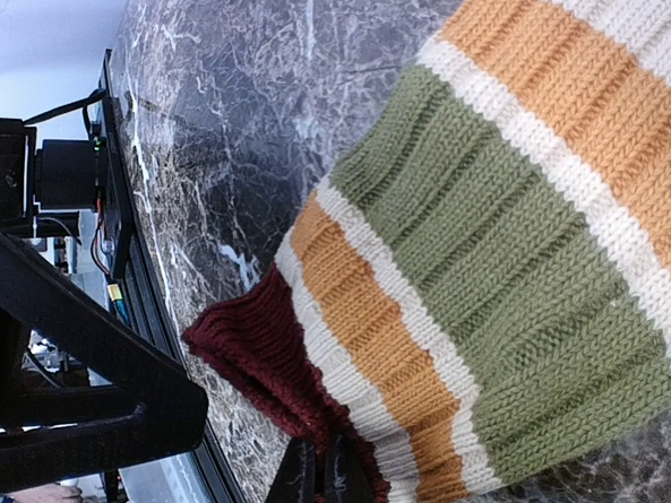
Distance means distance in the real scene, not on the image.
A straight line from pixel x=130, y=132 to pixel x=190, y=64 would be 0.123 m long.
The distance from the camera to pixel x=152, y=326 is 0.221 m.
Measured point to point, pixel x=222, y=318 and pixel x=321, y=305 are 0.030 m apart.
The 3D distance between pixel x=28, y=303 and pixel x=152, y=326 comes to 0.175 m.
